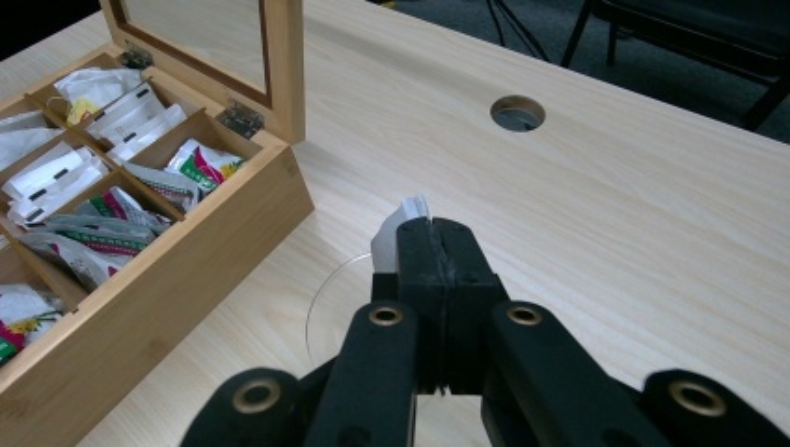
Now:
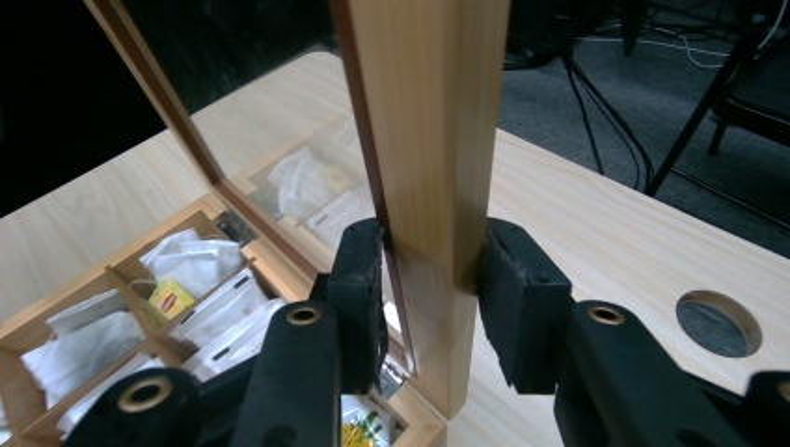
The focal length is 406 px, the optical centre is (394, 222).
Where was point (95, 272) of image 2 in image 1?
[16, 98]
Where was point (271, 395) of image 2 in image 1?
on the gripper
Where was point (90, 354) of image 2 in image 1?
[21, 149]
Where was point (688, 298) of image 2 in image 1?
[504, 106]
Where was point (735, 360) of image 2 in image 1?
[526, 133]
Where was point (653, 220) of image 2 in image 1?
[485, 56]
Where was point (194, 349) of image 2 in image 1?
[110, 146]
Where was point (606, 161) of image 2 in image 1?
hidden
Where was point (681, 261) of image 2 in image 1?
[501, 80]
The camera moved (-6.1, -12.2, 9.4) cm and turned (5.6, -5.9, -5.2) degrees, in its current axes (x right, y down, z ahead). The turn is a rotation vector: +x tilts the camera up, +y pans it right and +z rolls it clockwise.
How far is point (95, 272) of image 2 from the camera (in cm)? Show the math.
In image 1: (16, 98)
Lens distortion: small
Without the rotation = (16, 98) rotated by (-5.6, 5.9, 5.2) degrees = (105, 120)
Parallax in y = 120 − 272 = -152 px
Pixels from centre = 120 − 222 = -102 px
Depth = (focal length × move down − pixels from centre × move ahead) / parallax = (406 × (-12.2) − (-102) × 9.4) / (-152) = (-4953.2 − (-958.8)) / (-152) = -3994.4 / (-152) = 26.3 cm
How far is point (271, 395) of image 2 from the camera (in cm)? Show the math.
In image 1: it moves with the camera, so can't triangulate
Estimated depth ≈ 5.2 cm
